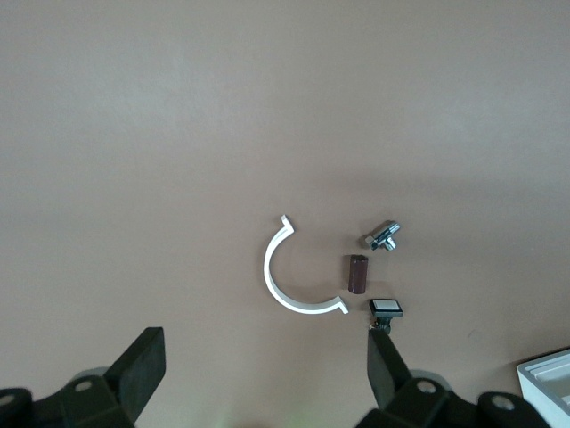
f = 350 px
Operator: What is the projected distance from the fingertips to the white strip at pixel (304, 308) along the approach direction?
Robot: Approximately 421 mm.
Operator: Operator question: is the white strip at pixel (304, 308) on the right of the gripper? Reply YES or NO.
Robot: YES.
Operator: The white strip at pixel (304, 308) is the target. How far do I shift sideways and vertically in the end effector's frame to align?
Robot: Right by 38 mm, down by 130 mm.
